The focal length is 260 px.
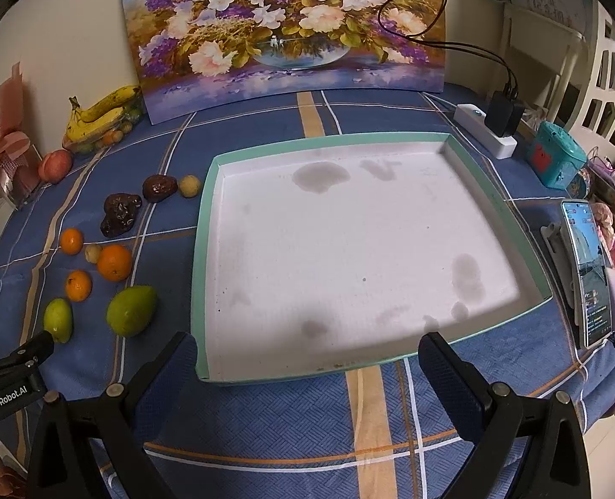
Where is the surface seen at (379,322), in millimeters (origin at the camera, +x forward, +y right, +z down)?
(183, 54, 54)

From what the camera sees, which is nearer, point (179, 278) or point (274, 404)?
point (274, 404)

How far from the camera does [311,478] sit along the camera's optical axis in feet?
0.402

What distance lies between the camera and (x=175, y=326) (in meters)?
0.191

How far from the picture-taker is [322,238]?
227 mm

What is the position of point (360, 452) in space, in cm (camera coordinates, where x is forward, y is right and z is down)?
(13.2, 3.6, 13.5)

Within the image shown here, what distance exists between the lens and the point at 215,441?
13.8cm

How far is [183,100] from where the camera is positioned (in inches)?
15.29

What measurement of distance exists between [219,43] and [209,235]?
364 millimetres

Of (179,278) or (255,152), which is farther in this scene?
(255,152)

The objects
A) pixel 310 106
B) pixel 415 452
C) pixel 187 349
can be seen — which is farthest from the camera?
pixel 310 106

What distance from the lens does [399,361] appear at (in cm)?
16.7

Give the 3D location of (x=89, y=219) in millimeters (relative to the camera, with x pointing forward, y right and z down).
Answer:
(274, -312, -46)

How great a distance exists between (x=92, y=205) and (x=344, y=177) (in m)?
0.363

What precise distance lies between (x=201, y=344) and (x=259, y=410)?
61 mm

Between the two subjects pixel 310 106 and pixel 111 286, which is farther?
pixel 310 106

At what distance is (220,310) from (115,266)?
0.120 m

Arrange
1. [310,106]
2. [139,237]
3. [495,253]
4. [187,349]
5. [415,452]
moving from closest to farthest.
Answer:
1. [187,349]
2. [415,452]
3. [495,253]
4. [139,237]
5. [310,106]

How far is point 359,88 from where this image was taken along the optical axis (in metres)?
0.408

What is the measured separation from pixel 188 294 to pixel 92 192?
295 millimetres

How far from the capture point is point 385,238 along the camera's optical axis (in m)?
0.223

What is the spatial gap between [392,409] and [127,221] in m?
0.314

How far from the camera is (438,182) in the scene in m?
0.261
